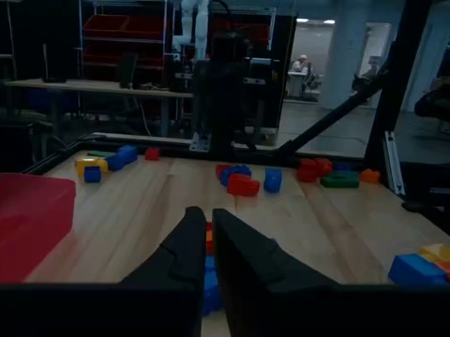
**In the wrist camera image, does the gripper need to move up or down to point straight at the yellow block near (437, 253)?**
It's down.

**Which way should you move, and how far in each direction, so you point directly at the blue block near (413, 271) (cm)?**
Slide 24.9 cm to the right and 16.8 cm down.

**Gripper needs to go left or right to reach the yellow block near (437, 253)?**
That's right.

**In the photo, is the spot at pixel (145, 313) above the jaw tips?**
No.

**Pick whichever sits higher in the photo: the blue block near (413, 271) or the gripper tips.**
The gripper tips are higher in the photo.

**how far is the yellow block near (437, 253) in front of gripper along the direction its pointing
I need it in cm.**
That'd be 22.2 cm.

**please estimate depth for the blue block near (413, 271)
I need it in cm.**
Roughly 34.0 cm from the viewpoint.

